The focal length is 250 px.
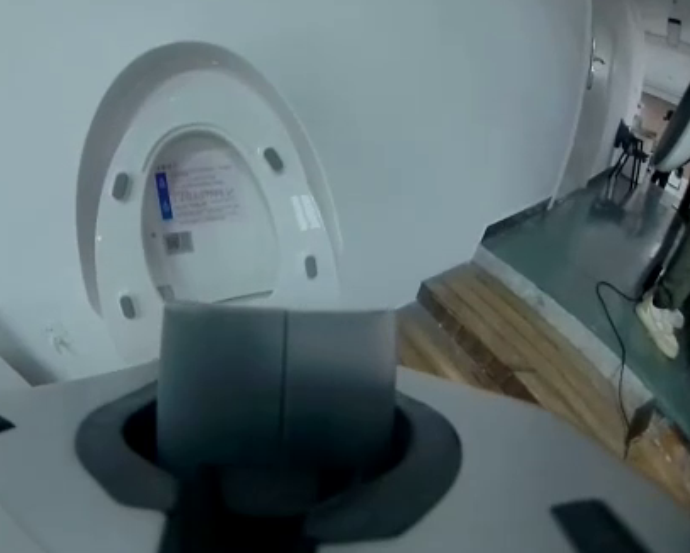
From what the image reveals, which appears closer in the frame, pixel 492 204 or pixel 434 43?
pixel 434 43

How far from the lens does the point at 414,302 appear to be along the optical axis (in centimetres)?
118.0

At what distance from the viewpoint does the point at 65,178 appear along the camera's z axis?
0.256m

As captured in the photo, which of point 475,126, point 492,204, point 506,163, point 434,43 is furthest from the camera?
point 492,204

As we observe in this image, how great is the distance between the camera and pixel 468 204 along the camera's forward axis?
965 mm

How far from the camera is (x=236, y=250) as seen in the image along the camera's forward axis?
0.425 metres

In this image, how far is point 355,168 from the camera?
58.8 centimetres

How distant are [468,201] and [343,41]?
0.750 meters

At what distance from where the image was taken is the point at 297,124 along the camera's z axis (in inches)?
13.17

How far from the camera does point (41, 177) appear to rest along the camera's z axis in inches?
8.91

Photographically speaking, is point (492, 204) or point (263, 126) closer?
point (263, 126)

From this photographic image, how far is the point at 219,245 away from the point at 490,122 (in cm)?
93.6

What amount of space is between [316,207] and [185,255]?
241 millimetres

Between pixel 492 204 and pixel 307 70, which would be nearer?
pixel 307 70

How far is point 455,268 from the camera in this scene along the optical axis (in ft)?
3.987

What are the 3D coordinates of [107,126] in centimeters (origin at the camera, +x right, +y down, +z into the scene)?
(-31.6, -19.8, 21.2)

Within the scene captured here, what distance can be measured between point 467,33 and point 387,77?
1.069ft

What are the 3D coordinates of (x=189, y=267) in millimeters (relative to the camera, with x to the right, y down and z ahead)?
(-270, -9, 396)

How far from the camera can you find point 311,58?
1.227 ft

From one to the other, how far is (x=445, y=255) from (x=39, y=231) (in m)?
1.299

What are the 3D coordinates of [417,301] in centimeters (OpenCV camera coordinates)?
(32.4, 11.2, 118.6)

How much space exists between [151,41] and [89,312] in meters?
0.627

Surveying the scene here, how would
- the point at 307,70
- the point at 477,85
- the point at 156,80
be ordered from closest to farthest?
the point at 156,80, the point at 307,70, the point at 477,85
